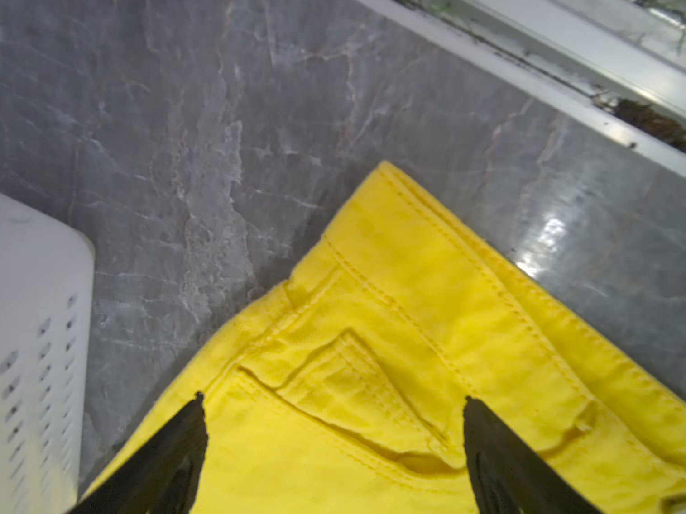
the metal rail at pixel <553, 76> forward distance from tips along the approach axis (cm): 4.0
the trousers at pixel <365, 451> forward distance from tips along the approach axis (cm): 2.2
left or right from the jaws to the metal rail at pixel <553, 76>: right
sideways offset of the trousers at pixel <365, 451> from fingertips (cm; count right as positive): 1.5
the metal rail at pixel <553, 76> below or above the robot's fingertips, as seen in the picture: above
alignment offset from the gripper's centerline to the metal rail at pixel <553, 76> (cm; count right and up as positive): [6.5, 9.0]
